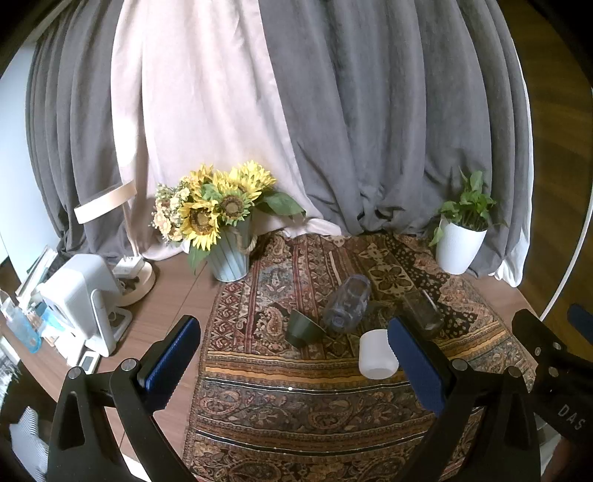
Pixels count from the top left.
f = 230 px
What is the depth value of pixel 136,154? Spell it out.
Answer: Forty-four centimetres
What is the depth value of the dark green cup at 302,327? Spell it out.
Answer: Thirty-six centimetres
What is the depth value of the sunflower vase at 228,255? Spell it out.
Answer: Forty-eight centimetres
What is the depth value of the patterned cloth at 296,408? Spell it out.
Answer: Twenty-eight centimetres
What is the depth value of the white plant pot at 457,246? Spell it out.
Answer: Forty-four centimetres
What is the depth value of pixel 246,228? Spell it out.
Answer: Forty-four centimetres
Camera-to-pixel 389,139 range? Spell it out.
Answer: Forty-six centimetres
